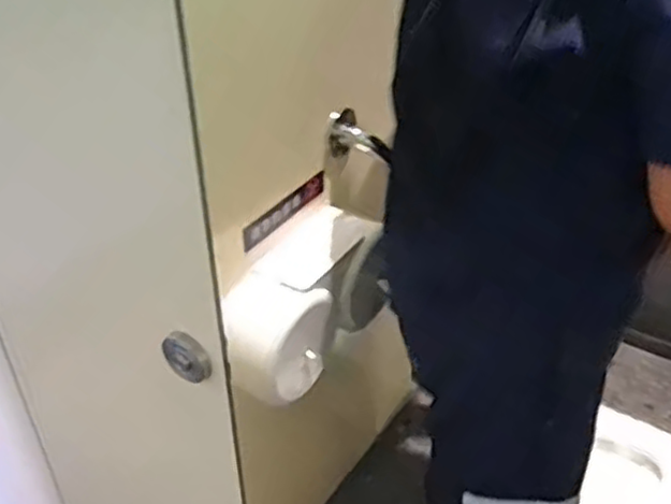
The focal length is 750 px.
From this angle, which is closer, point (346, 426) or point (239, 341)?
point (239, 341)

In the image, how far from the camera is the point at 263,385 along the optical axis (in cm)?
98.2

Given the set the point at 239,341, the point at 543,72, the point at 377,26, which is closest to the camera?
the point at 543,72

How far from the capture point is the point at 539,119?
72.9 centimetres

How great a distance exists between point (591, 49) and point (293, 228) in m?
0.51

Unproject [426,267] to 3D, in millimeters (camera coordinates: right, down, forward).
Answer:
(109, 19, 912)

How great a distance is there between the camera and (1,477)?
143.7 cm

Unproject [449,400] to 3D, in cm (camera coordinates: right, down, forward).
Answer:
(14.0, 18.4, 92.6)

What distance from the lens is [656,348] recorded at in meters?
1.87

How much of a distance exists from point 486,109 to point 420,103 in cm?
12.8

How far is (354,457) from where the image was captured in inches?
64.10

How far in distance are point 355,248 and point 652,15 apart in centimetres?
53.3

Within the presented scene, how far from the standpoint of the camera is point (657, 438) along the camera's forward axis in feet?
5.51

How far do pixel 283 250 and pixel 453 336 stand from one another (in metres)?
0.27

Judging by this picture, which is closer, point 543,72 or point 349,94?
point 543,72

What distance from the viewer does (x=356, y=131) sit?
1127 millimetres

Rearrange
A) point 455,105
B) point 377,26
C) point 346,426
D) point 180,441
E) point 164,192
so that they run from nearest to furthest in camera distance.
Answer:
1. point 455,105
2. point 377,26
3. point 164,192
4. point 180,441
5. point 346,426

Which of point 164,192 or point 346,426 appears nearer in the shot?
point 164,192

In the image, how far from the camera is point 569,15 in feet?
2.15

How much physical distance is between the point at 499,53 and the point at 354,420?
1.09 m

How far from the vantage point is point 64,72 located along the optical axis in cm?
108.4

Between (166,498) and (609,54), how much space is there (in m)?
1.10

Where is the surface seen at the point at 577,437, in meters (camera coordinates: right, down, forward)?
(0.295, 0.228, 0.921)
